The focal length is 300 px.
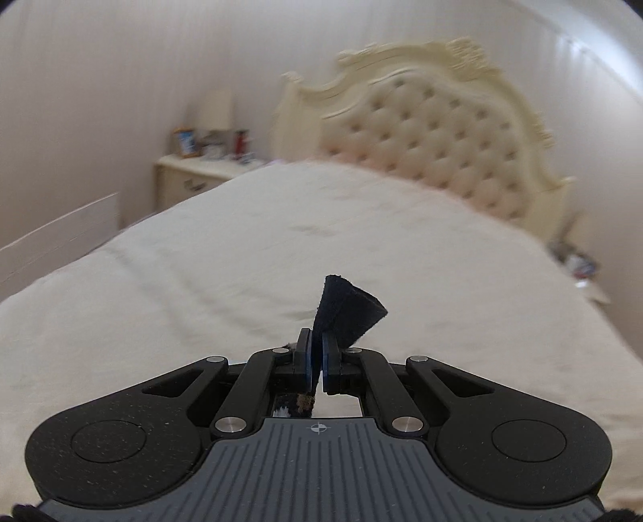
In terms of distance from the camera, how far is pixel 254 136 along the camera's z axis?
5.050ft

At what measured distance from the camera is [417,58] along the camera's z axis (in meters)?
1.187

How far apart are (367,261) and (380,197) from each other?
0.528 meters

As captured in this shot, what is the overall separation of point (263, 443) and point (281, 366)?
4.6 cm

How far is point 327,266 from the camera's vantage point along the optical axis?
0.685 m

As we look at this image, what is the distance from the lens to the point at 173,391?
0.079 m

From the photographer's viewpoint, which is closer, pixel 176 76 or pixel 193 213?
pixel 193 213

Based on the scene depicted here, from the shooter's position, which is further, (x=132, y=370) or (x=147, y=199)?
(x=147, y=199)

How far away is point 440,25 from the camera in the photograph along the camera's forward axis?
42.81 inches

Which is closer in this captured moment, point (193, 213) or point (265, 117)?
point (193, 213)

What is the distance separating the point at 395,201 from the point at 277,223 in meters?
0.615

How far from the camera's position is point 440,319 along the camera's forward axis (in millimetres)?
623

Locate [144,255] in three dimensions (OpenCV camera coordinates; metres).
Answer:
(-0.345, -0.030, 0.523)

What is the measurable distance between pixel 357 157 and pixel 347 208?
583 mm

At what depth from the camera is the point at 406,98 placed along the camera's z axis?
4.227 ft

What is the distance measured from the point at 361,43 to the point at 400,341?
4.885ft

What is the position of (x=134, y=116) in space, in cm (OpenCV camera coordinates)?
(-82.7, -69.1, 102.3)

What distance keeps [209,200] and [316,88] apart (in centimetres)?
95.3

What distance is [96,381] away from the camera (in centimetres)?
28.2

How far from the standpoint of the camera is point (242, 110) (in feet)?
4.853

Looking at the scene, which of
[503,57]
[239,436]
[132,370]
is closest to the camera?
[239,436]

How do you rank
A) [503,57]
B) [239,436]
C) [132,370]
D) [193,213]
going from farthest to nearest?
1. [503,57]
2. [193,213]
3. [132,370]
4. [239,436]

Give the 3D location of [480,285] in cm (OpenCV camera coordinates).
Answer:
(48.3, 4.5, 81.7)
